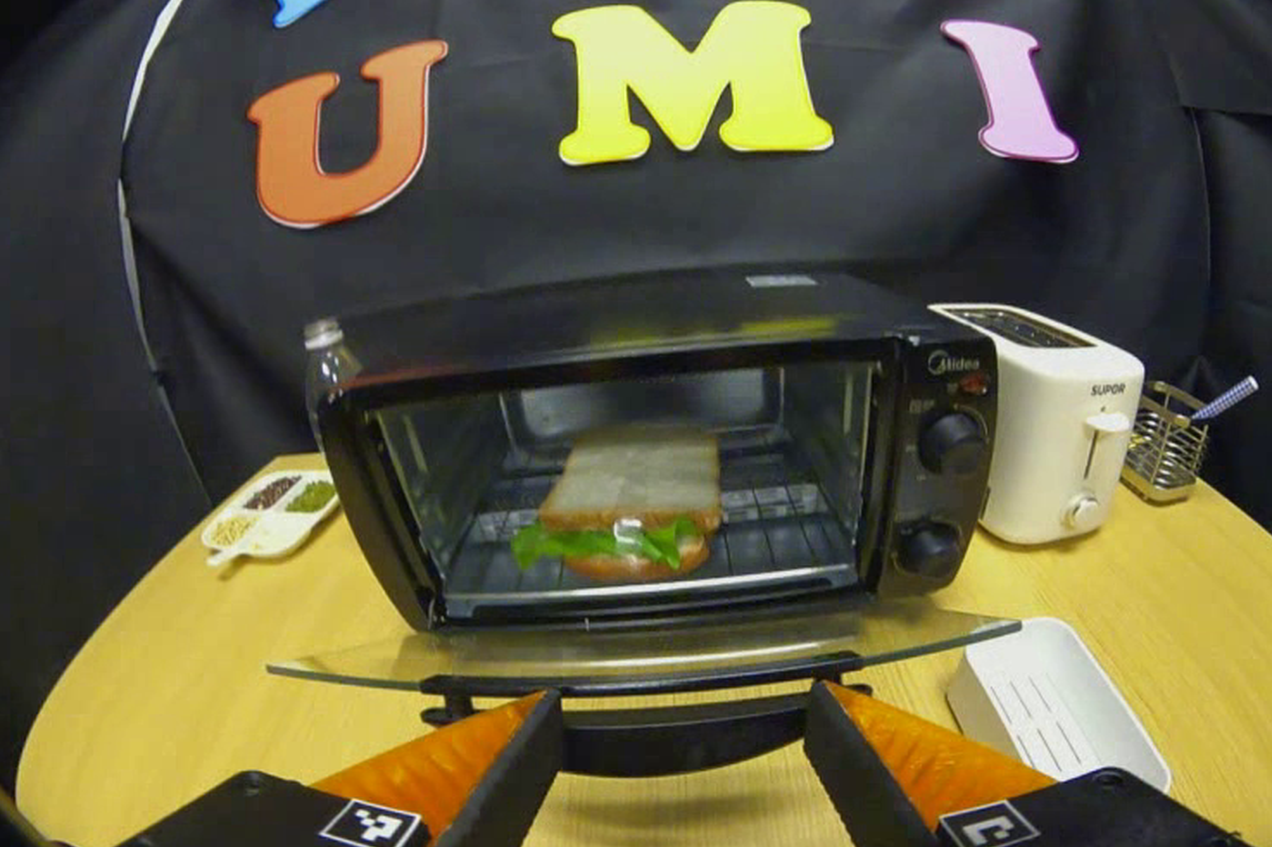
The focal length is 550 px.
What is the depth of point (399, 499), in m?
0.26
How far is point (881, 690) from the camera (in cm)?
25.6
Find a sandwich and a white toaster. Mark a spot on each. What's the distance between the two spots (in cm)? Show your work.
Sandwich: at (627, 523), depth: about 29.5 cm
White toaster: at (1072, 380), depth: about 27.6 cm
Difference across the image: about 28.4 cm
Depth difference = 29.5 - 27.6 = 1.9 cm
Distance = sqrt(difference across the image^2 + depth difference^2) = sqrt(28.4^2 + 1.9^2) = 28.5 cm
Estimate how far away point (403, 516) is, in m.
0.26
